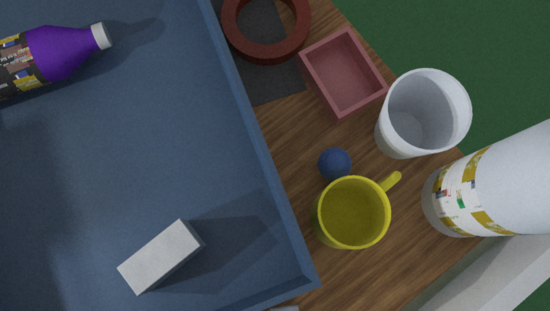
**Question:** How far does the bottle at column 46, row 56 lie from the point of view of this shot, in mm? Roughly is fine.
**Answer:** 547

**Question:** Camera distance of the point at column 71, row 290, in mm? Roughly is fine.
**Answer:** 558

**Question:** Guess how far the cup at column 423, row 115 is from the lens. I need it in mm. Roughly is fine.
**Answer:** 585

